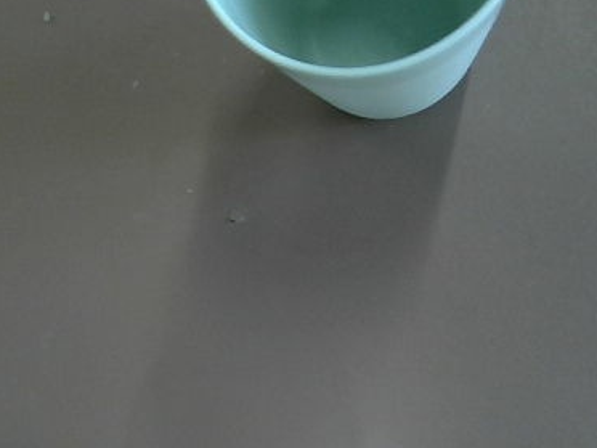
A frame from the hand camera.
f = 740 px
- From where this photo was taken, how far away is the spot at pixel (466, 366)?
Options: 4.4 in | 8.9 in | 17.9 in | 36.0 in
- 8.9 in
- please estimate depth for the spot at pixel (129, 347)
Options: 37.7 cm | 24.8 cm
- 24.8 cm
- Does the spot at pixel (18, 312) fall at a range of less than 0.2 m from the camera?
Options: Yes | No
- No
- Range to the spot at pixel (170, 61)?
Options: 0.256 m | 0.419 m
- 0.256 m
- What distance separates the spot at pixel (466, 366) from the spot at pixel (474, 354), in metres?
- 0.005 m.
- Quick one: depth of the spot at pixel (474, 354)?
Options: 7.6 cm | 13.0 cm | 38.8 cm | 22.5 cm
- 22.5 cm
